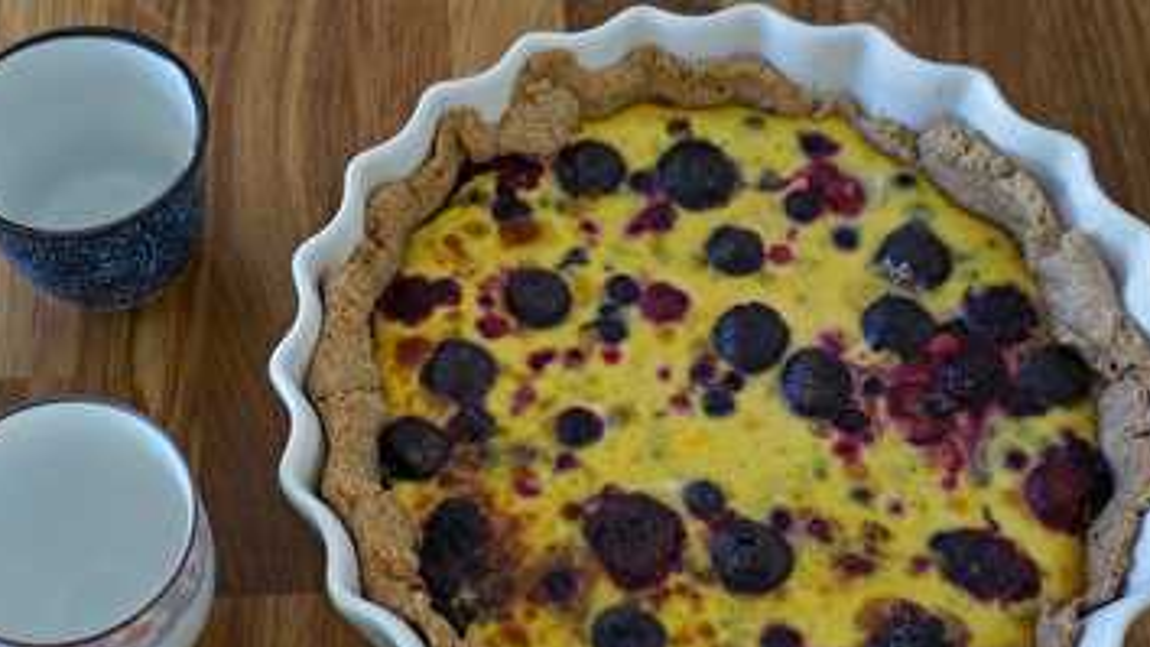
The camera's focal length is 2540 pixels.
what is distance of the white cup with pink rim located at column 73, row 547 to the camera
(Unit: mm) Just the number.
742
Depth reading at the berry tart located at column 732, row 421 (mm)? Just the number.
740
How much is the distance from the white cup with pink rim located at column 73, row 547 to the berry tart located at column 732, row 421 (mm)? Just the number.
196
